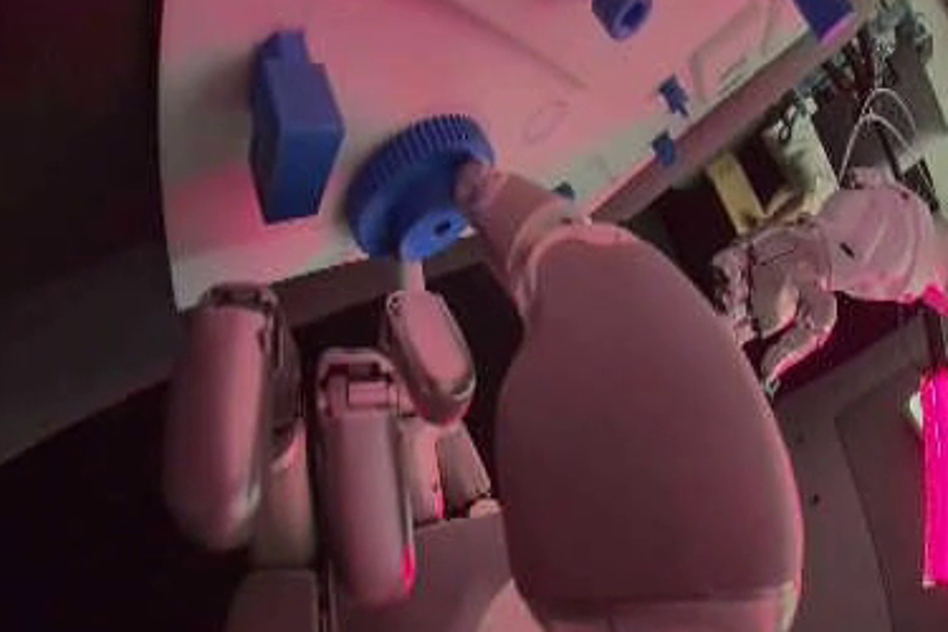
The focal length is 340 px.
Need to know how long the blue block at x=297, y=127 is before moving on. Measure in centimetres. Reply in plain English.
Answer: From one end to the other, the blue block at x=297, y=127 is roughly 3.3cm.
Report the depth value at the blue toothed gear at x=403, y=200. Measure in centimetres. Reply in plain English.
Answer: The camera sees the blue toothed gear at x=403, y=200 at a depth of 11.5cm.
